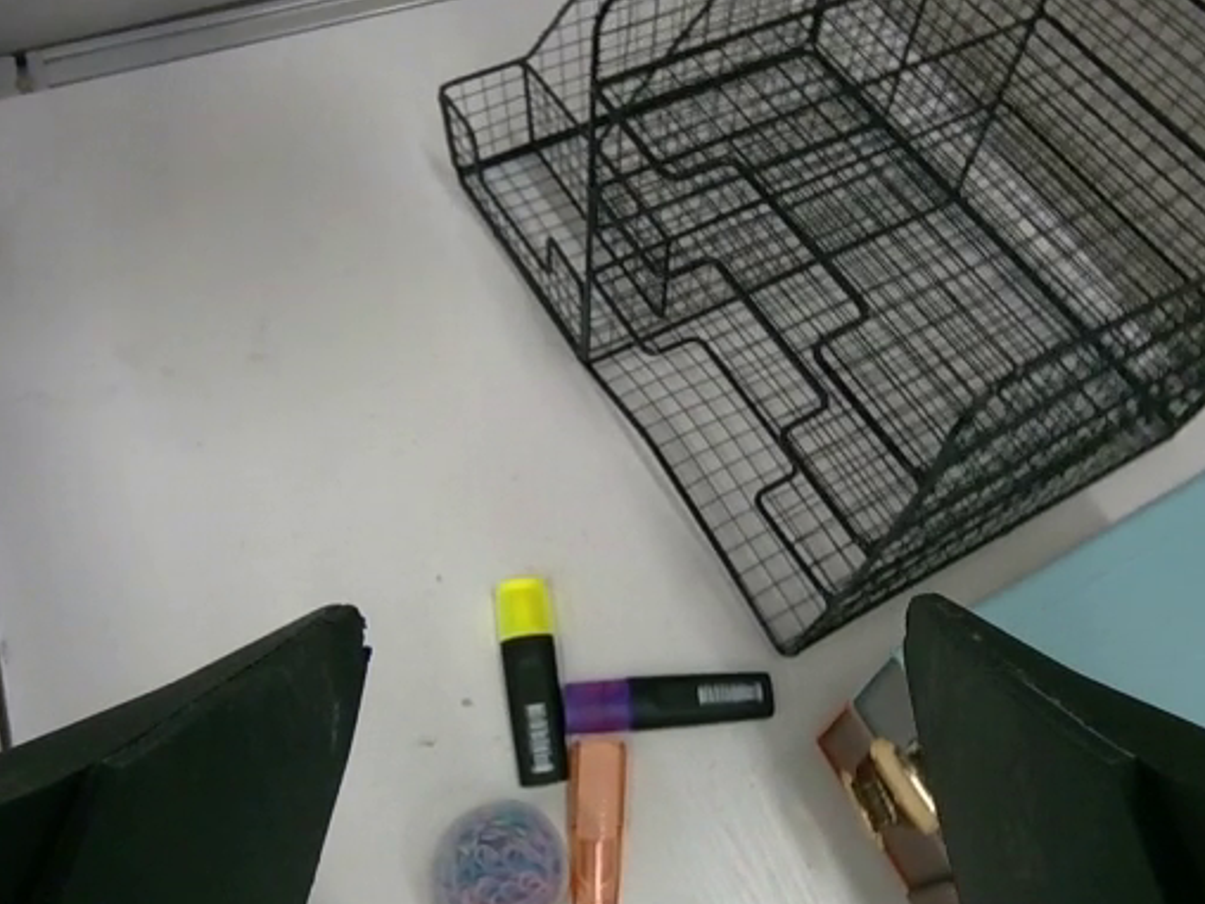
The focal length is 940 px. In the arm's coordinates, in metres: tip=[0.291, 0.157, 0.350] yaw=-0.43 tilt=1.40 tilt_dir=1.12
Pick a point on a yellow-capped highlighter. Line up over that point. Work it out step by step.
Yellow-capped highlighter: at (527, 679)
Spot straight below the gripper: (590, 892)
Offset right in the image ≈ -0.033 m
Offset up in the image ≈ 0.097 m
Image right, in the arm's axes = (cos(yaw), sin(yaw)) = (cos(-0.43), sin(-0.43)) = (0.909, -0.417)
Image up, in the arm's axes = (-sin(yaw), cos(yaw)) = (0.417, 0.909)
Move = offset right * image right + offset up * image up = -0.033 * (0.909, -0.417) + 0.097 * (0.417, 0.909) = (0.010, 0.102) m
New position = tip + move = (0.291, 0.157) + (0.010, 0.102) = (0.301, 0.259) m
Length of the move = sqrt(0.010^2 + 0.102^2) = 0.102 m
Already lined up (within 0.02 m)? 0.102 >= 0.02, so no
